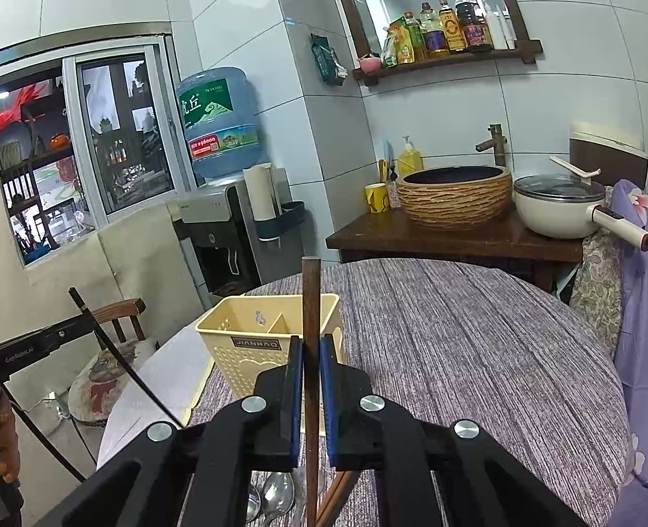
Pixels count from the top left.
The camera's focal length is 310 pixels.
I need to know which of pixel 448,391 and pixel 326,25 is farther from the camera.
pixel 326,25
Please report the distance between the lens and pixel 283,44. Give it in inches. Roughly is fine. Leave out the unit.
33
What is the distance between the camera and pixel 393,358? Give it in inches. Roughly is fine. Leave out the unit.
16
